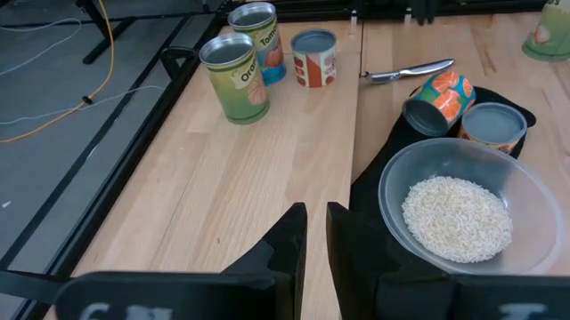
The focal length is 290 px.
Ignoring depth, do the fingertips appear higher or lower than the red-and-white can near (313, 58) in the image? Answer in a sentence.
The fingertips are lower in the image.

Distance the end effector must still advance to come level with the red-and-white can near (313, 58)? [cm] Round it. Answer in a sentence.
Along where the gripper points, the separation between its tips and the red-and-white can near (313, 58) is 32 centimeters.

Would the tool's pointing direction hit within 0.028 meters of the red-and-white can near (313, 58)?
No

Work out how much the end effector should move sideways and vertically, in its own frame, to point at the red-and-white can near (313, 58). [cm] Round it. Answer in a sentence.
The sideways and vertical offset from the gripper's axis to the red-and-white can near (313, 58) is 2 centimeters to the right and 6 centimeters up.

